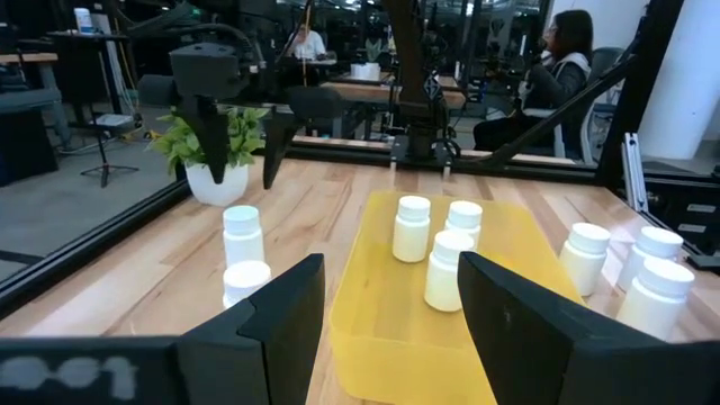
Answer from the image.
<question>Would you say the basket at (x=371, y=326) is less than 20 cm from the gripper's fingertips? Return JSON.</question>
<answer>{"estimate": false}</answer>
